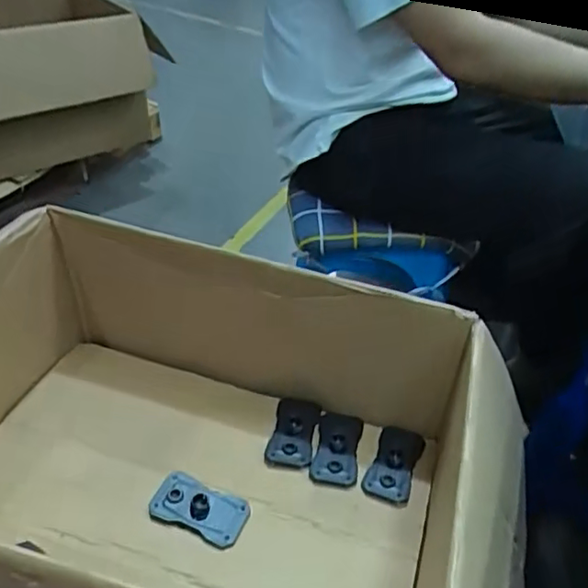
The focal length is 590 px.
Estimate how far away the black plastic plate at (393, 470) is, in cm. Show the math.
Edges: (405, 429), (382, 500)
True size ≈ 9.6 cm
Apparent size = √((405 - 382)² + (500 - 429)²) = 75 px
Distance = focal length · true size / apparent size = 590 · 9.6 / 75 = 75.5 cm
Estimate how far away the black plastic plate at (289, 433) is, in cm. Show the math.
Edges: (300, 400), (287, 467)
True size ≈ 9.2 cm
Apparent size = √((300 - 287)² + (467 - 400)²) = 68 px
Distance = focal length · true size / apparent size = 590 · 9.2 / 68 = 79.8 cm
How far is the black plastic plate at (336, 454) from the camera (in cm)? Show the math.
Edges: (343, 414), (330, 484)
True size ≈ 9.4 cm
Apparent size = √((343 - 330)² + (484 - 414)²) = 71 px
Distance = focal length · true size / apparent size = 590 · 9.4 / 71 = 78.1 cm
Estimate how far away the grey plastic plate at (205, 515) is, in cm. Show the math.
Edges: (156, 490), (242, 529)
True size ≈ 11.1 cm
Apparent size = √((242 - 156)² + (529 - 490)²) = 94 px
Distance = focal length · true size / apparent size = 590 · 11.1 / 94 = 69.7 cm
